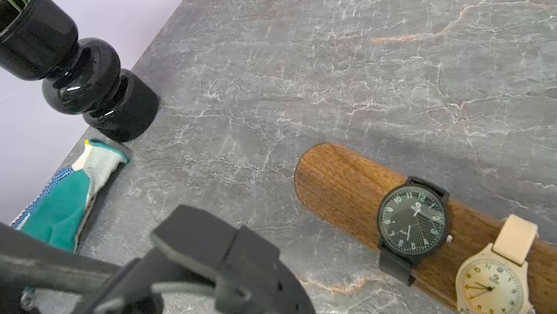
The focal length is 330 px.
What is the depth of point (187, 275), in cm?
7.6
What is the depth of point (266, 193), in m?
0.347
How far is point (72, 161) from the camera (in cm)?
51.3
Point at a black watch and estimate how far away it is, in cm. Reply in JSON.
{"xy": [414, 211], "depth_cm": 19.2}
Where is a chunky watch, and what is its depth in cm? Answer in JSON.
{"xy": [492, 284], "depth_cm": 16.4}
